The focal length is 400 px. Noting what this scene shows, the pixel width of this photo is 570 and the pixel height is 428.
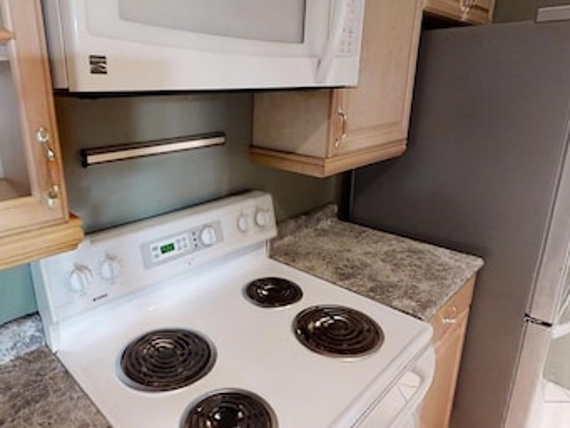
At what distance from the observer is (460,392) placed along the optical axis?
5.49 ft

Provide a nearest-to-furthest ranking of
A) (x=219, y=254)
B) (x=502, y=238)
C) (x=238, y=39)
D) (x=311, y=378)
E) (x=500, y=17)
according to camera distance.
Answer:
(x=238, y=39), (x=311, y=378), (x=219, y=254), (x=502, y=238), (x=500, y=17)

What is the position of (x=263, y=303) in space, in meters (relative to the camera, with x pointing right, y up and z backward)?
(-0.07, -0.24, -1.13)

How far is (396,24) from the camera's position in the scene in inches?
46.2

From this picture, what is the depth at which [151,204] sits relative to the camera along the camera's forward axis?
3.52 ft

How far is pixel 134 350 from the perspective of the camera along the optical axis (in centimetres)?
90

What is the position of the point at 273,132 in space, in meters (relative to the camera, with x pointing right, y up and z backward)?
(-0.05, 0.25, -1.23)

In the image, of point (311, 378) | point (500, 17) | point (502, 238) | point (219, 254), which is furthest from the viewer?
point (500, 17)

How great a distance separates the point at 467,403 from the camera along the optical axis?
1.67 meters

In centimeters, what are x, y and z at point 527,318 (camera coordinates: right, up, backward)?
(78, -34, -145)

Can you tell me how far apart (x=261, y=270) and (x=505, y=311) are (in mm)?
852

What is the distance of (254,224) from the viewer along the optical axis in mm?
1283

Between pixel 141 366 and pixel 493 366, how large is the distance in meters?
1.27

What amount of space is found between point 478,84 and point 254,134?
0.74 m

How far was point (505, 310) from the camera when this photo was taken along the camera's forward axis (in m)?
1.48

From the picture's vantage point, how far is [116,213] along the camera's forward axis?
3.26 feet

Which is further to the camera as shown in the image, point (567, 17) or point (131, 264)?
point (567, 17)

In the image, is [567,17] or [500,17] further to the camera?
[500,17]

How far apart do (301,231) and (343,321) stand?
1.89 feet

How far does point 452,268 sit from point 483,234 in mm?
181

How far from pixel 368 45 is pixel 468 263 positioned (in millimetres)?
802

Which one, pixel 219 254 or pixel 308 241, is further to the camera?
pixel 308 241

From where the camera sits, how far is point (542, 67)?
4.08 feet
